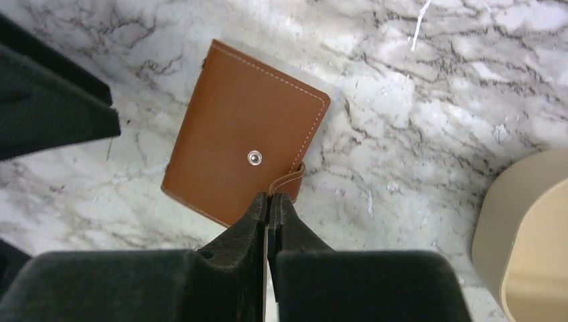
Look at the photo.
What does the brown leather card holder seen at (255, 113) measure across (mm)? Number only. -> 78
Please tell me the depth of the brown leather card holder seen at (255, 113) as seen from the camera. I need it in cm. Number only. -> 16.8
